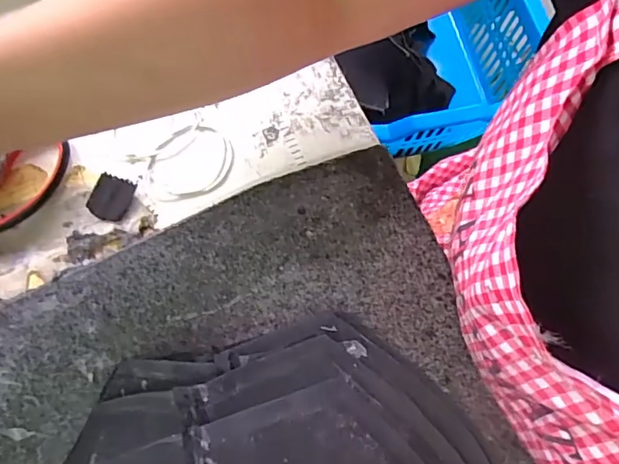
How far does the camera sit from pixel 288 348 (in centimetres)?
28.6

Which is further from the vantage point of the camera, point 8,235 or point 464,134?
point 464,134

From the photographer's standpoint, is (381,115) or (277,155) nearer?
(277,155)

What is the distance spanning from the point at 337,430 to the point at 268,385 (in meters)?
0.043

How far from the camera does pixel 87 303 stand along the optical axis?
0.319 meters

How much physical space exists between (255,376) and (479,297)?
0.124m

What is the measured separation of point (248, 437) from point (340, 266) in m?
0.120

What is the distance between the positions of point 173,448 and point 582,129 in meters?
0.236

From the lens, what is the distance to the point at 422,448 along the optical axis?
285 millimetres

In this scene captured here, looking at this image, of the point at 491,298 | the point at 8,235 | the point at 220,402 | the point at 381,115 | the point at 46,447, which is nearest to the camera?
the point at 491,298

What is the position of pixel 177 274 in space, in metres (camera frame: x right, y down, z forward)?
(-0.083, 0.027, 0.327)

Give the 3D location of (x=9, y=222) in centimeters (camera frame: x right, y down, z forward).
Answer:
(-20.0, -0.6, 34.4)

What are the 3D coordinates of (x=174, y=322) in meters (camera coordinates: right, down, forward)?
(-0.083, 0.056, 0.319)

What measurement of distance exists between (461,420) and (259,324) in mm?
132

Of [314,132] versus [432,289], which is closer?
[432,289]

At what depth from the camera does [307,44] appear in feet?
0.988

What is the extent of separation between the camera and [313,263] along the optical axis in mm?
332

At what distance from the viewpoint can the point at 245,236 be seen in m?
0.335

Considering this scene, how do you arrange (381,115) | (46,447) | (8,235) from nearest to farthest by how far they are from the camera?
(46,447) → (8,235) → (381,115)

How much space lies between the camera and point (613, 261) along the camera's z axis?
0.673 ft

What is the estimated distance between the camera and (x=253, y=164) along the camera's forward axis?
36.9cm

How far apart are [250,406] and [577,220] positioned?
17.5cm

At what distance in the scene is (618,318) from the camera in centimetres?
20.5
